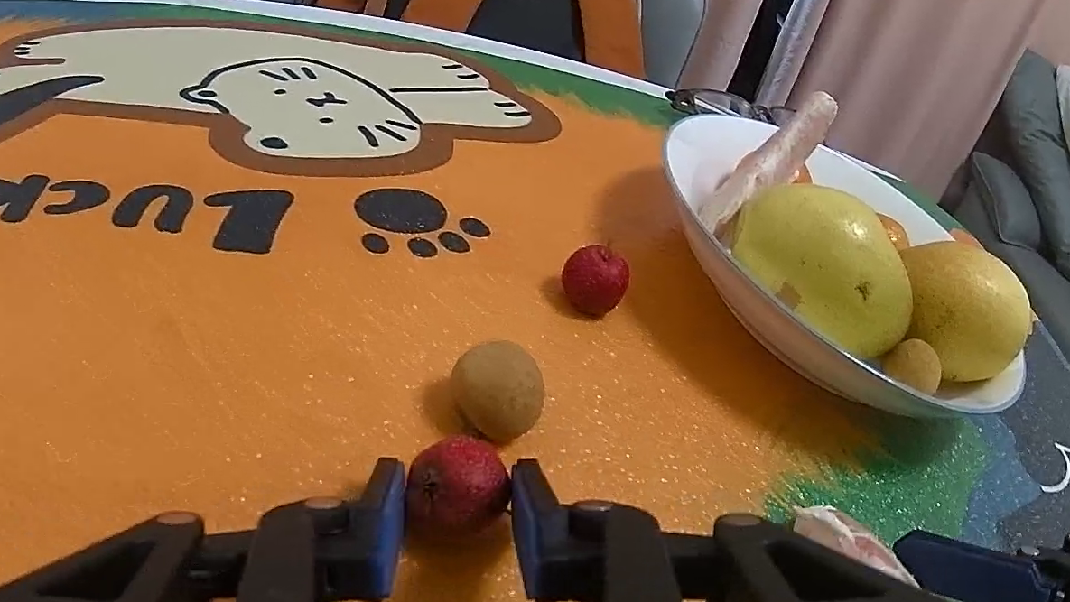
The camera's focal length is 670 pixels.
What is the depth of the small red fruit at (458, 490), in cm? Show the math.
Physical span ~ 2.4 cm
Opposite edges: (458, 435), (458, 541)
Apparent span = 541 - 435 = 106 px
Distance from the camera = focal length * physical span / apparent span = 670 * 2.4 / 106 = 15.2 cm
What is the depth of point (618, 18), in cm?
63.4
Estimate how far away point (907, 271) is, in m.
0.22
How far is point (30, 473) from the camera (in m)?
0.15
